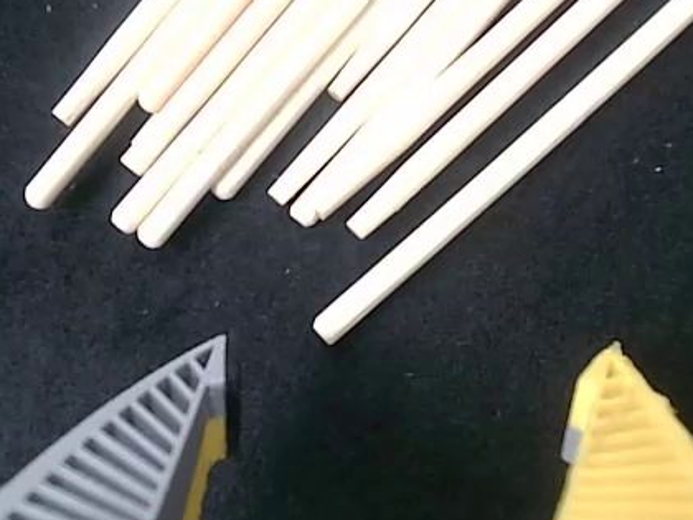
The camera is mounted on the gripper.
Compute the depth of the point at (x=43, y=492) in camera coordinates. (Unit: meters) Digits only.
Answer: 0.092
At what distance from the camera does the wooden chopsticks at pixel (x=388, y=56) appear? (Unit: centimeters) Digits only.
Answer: 14.9
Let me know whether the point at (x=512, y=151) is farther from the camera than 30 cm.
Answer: no
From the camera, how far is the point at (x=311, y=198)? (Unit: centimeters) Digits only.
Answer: 14.6
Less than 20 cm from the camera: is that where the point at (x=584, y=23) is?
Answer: yes
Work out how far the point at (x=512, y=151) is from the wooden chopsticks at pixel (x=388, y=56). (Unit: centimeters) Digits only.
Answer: 3.0
